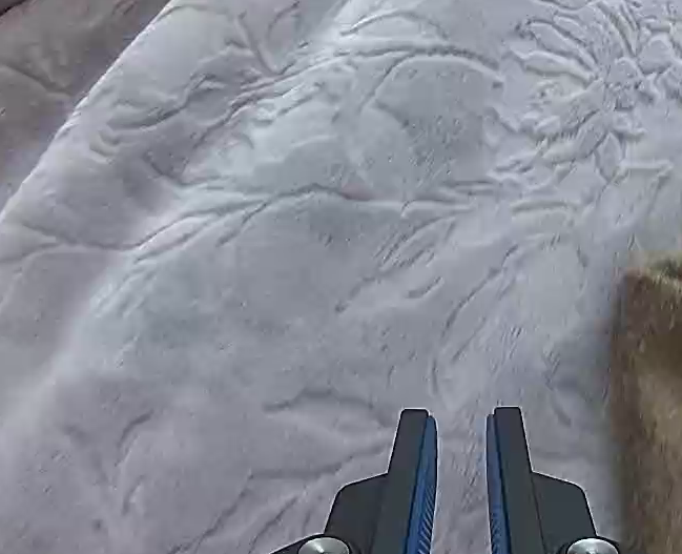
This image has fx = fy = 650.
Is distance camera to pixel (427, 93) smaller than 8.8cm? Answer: No.
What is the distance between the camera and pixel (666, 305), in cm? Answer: 14.4cm.
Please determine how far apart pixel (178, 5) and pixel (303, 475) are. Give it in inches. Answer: 6.2in.
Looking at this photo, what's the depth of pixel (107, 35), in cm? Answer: 21.6cm.
